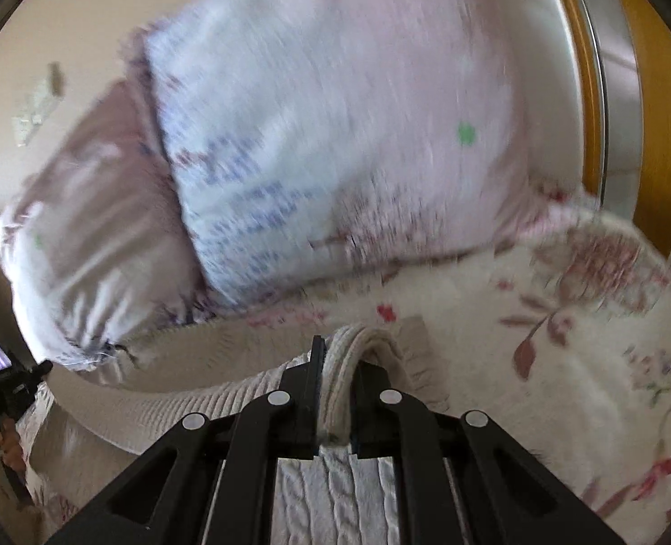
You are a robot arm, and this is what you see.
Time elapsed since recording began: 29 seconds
- Which one's further back, the spot at pixel (543, 148) or the spot at pixel (565, 346)?
- The more distant is the spot at pixel (543, 148).
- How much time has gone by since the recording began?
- 29 seconds have gone by since the recording began.
- The spot at pixel (187, 323): more than 8 inches from the lens or not? Yes or no?
- Yes
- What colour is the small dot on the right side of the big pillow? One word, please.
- Green
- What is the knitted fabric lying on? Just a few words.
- On the floral bedspread
- please estimate depth for the floral bedspread near (560, 386)
(Unit: inches)
- 5.3 inches from the camera.
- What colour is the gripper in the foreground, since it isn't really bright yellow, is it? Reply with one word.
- Black
